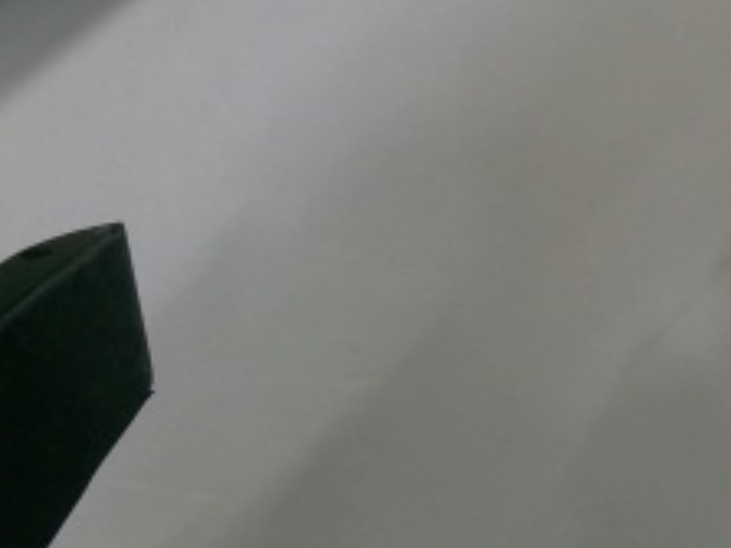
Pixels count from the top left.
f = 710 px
Comparing pixel (201,339) and pixel (706,237), the more distant object is pixel (201,339).
Pixel (283,274) and pixel (470,392) differ in depth, and the closer of them is pixel (470,392).
Pixel (499,405) is at a depth of 12.1 centimetres.
The actual distance between pixel (201,339) and pixel (706,237) is close to 9.8 centimetres.
The photo places pixel (293,336) at a depth of 13.8 centimetres.
The camera depth at pixel (227,493) is 12.8 centimetres.
